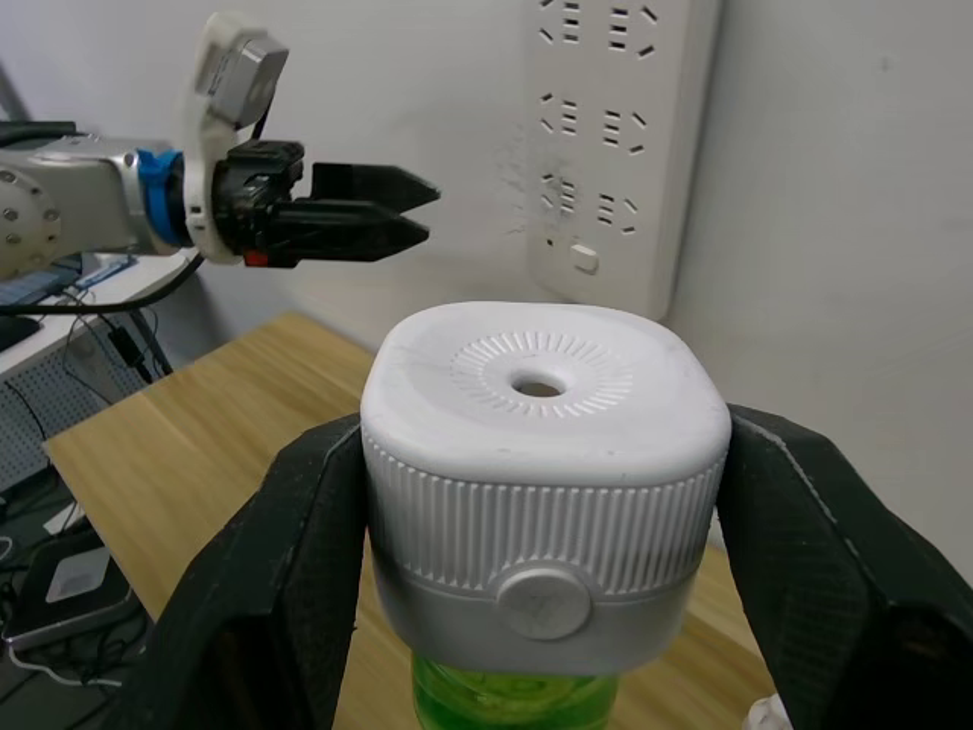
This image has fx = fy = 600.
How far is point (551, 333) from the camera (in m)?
0.115
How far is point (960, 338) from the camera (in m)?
0.248
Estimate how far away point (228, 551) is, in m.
0.063
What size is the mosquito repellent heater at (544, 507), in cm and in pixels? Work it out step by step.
Actual size ≈ 6.8 cm
Opposite edges: (540, 674), (549, 305)
Size in pixels = √((549 − 540)² + (674 − 305)²) = 369 px
